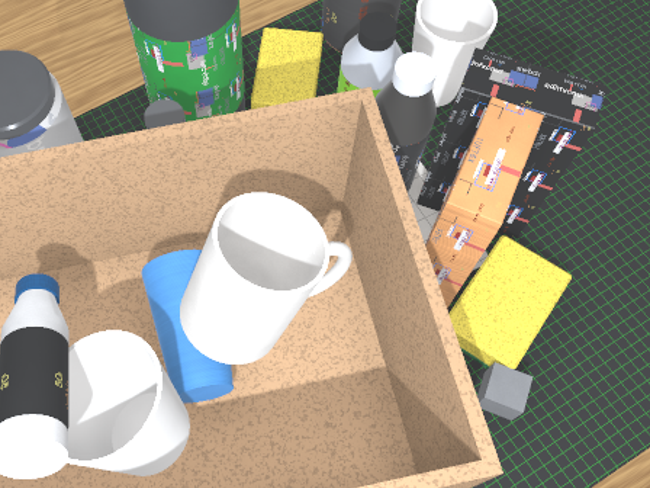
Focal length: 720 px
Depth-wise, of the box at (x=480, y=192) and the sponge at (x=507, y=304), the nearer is the box.
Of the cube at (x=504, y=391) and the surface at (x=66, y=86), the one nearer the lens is the cube at (x=504, y=391).
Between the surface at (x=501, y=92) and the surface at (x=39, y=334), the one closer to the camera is the surface at (x=39, y=334).
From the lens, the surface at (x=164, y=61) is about 0.547 metres away.
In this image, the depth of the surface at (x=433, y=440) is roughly 0.491 metres.
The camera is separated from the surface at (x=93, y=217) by 0.541 metres.
